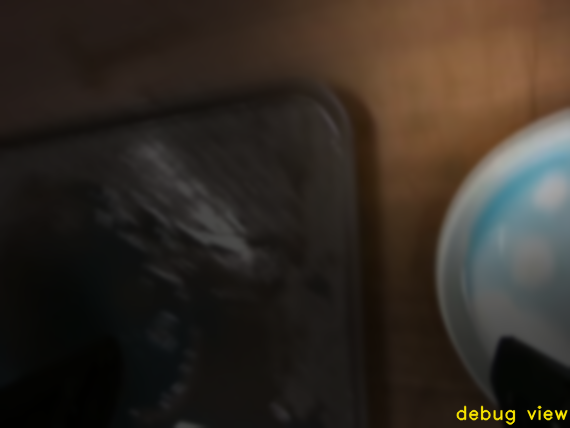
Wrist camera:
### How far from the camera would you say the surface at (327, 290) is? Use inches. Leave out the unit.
11

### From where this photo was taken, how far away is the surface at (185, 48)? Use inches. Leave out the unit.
13

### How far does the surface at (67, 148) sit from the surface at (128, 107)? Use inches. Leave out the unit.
3

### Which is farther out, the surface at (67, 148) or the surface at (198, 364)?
surface at (67, 148)

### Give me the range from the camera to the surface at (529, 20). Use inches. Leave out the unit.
9

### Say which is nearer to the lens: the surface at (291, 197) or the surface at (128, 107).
surface at (291, 197)

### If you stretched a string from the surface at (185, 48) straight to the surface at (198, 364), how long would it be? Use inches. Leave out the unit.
10

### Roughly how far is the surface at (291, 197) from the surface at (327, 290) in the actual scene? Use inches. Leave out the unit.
3

